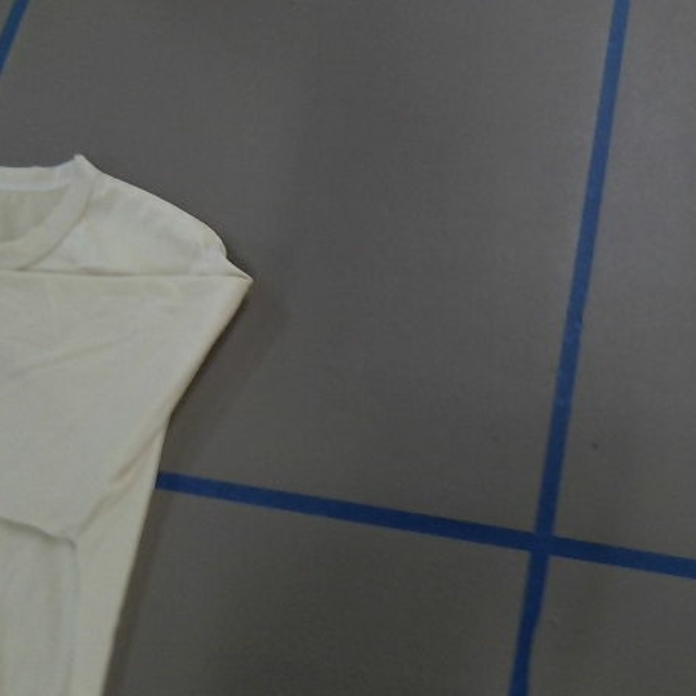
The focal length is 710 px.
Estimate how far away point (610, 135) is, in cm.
43.8
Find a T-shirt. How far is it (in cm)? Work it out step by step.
Pixel: (97, 295)
Edges: (102, 172), (102, 689)
Size in the image = 689 − 172 = 517 px
True size ≈ 29.9 cm
Depth = focal length × true size ÷ size in the image = 710 × 29.9 ÷ 517 = 41.1 cm
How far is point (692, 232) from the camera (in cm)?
42.0
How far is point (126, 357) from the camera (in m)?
0.412
